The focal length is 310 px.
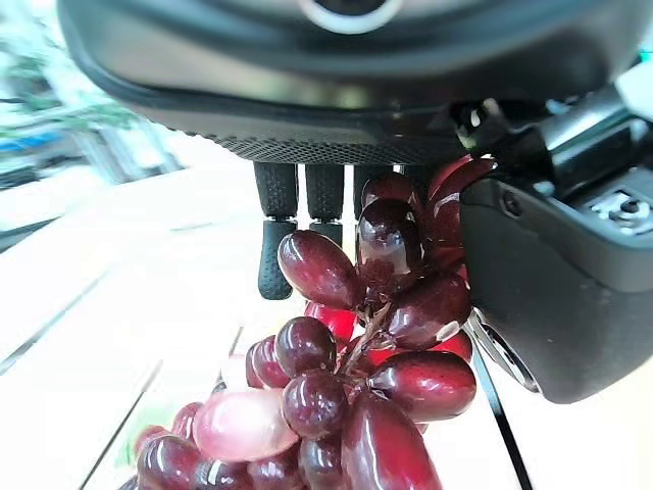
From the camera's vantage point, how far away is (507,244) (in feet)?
0.208

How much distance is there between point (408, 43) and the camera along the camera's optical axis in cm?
4.3

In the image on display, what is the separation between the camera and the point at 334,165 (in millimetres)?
126

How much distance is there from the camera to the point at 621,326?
0.174 feet

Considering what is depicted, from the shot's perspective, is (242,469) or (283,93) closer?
(283,93)

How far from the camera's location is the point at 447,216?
0.092 metres

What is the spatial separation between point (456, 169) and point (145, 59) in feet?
0.273

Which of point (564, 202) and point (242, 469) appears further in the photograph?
point (242, 469)

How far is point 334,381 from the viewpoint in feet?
0.276

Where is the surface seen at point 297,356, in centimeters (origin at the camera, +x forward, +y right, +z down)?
(8.7, -1.3, 2.8)

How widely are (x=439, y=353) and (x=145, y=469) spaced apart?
0.092 m

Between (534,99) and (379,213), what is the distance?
50 mm

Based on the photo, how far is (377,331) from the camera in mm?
96

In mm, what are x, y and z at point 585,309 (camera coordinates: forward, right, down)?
(55, 42, 9)

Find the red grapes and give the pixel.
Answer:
(359,380)

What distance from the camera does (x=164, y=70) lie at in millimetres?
49

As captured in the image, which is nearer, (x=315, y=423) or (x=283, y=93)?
(x=283, y=93)

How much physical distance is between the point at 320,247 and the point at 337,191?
1.92 inches
